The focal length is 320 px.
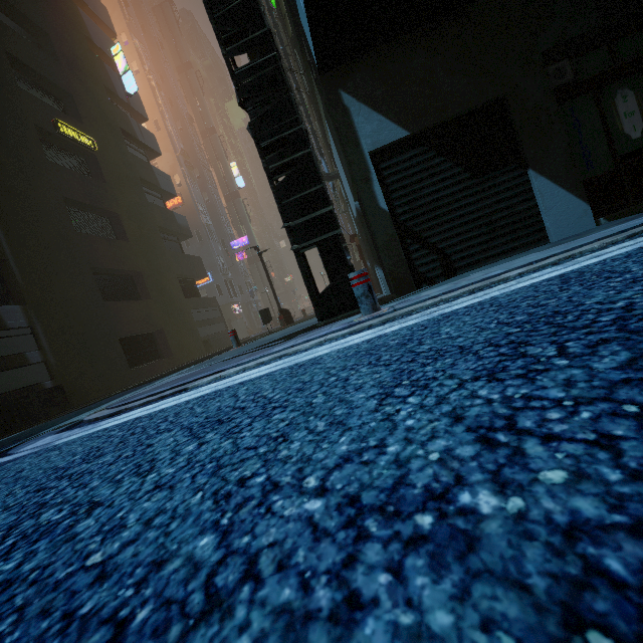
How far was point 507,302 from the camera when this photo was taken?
1905mm

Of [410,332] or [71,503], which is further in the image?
[410,332]

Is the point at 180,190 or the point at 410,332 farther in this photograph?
the point at 180,190

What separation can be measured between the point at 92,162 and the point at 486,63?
17.8m

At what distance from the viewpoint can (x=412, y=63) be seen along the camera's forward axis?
528 centimetres

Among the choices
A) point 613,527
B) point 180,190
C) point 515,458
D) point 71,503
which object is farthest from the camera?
point 180,190

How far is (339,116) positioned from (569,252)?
14.0 ft

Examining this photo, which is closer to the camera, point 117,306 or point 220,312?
point 117,306

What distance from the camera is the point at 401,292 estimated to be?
18.5 ft

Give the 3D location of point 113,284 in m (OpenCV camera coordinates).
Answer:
(-9.55, -1.68, 14.73)

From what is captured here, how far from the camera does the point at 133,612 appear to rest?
0.52 meters

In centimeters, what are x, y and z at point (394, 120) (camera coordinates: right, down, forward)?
(122, -338, 539)

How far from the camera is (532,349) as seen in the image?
40.3 inches

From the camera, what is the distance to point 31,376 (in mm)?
9586

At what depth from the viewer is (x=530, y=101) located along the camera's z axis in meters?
5.11

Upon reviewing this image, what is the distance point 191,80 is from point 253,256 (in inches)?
974

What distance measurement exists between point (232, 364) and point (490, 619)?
4.01 m

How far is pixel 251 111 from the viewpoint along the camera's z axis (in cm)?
570

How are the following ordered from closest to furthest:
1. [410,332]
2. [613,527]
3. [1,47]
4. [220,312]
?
[613,527]
[410,332]
[1,47]
[220,312]

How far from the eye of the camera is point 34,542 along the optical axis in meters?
0.93

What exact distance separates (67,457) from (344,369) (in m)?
1.89

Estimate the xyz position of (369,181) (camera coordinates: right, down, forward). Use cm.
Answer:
(82, -242, 554)

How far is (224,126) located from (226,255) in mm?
39847
